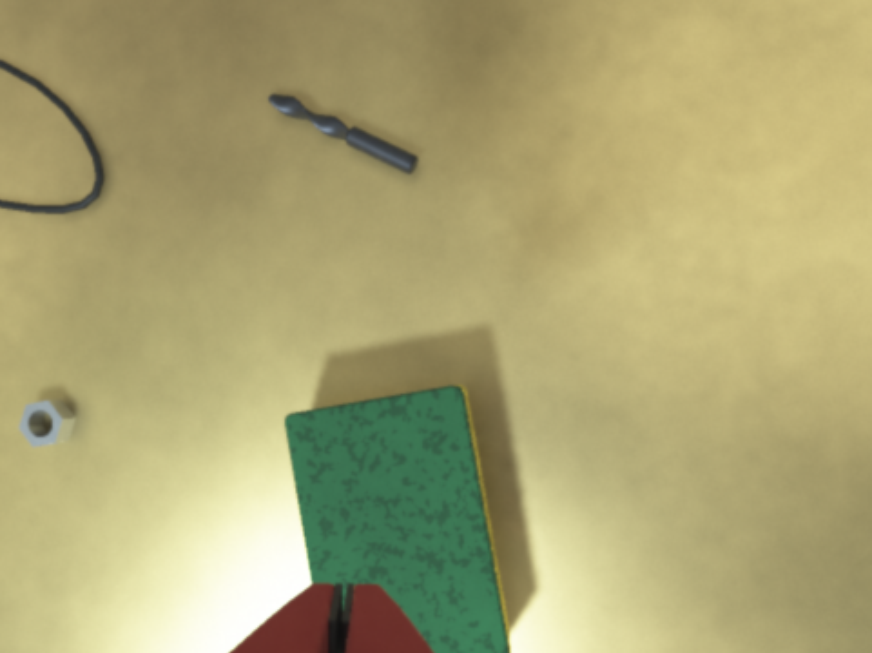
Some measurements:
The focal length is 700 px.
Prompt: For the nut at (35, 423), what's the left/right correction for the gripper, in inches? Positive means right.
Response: -6.0

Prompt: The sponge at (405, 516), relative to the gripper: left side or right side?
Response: right

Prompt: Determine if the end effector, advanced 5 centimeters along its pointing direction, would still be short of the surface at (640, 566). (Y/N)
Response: Y

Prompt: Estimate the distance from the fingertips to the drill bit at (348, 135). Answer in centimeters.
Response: 20.5

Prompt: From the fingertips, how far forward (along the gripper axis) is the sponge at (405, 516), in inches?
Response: 4.1

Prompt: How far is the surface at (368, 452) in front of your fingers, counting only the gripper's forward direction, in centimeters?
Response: 10.8

